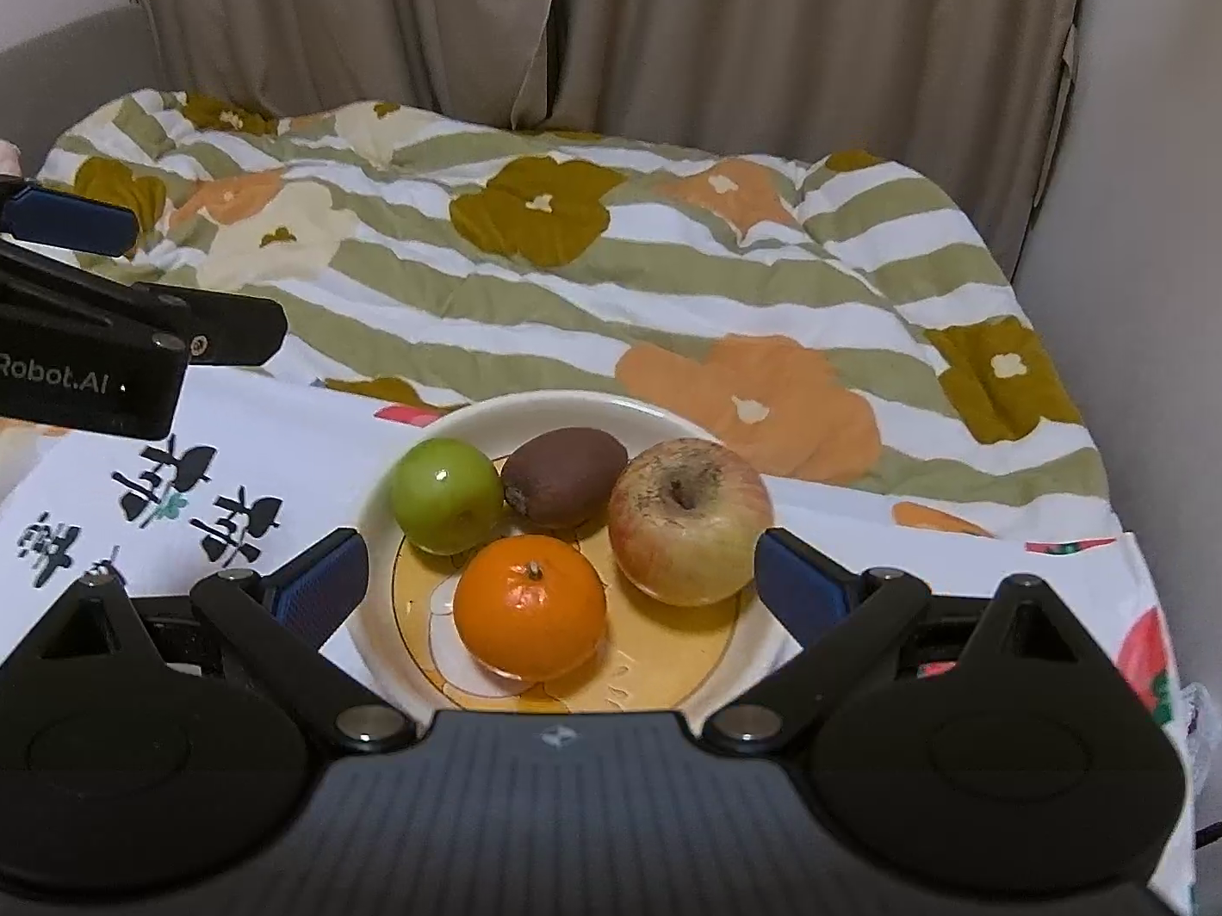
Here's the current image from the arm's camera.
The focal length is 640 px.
**Can you estimate how far the red-yellow apple at pixel (689, 520) is from the orange at pixel (531, 606)? (in centimeters) Just the number.**
7.0

**Please tell me whether the red-yellow apple or the brown kiwi is farther from the camera.**
brown kiwi

**Find the real distance, not the image one, between the white plate at pixel (422, 630) and the brown kiwi at pixel (566, 477). (in centimeters) Just the number.**
9.6

